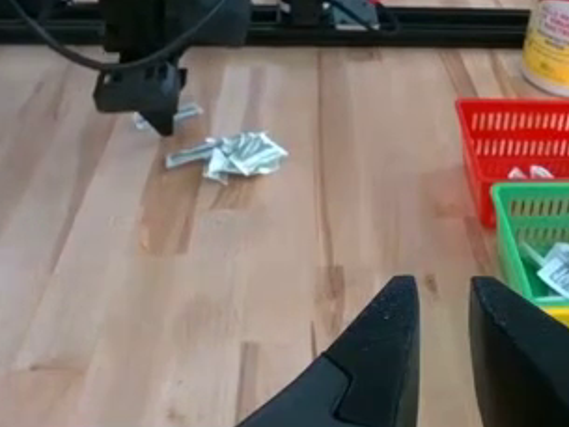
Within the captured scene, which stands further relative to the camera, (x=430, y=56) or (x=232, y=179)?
(x=430, y=56)

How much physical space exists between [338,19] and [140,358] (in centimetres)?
45.7

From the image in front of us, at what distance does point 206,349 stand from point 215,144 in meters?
0.21

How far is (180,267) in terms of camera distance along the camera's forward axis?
0.45 m

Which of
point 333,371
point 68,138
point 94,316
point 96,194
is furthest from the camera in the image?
point 68,138

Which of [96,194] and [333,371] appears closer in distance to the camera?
[333,371]

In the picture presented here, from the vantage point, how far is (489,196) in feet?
1.43

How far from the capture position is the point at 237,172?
0.52 meters

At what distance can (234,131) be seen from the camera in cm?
57.4

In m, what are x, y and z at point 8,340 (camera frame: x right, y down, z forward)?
(-0.165, 0.077, 0.407)

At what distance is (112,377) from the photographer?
38.0cm

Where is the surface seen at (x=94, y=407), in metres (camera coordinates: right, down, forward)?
(-0.104, 0.109, 0.365)

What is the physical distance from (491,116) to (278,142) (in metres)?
0.19

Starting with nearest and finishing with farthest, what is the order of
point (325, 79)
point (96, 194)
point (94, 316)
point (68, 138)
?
1. point (94, 316)
2. point (96, 194)
3. point (68, 138)
4. point (325, 79)

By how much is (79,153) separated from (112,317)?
0.19m

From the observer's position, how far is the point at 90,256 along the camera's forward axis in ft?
1.50

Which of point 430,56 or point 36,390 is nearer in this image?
point 36,390

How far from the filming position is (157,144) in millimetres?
561

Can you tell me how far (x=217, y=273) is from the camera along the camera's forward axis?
43.9 centimetres

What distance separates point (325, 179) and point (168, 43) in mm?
159

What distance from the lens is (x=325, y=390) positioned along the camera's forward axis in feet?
0.21

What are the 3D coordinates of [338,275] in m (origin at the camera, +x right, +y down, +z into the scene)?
(0.039, 0.043, 0.430)
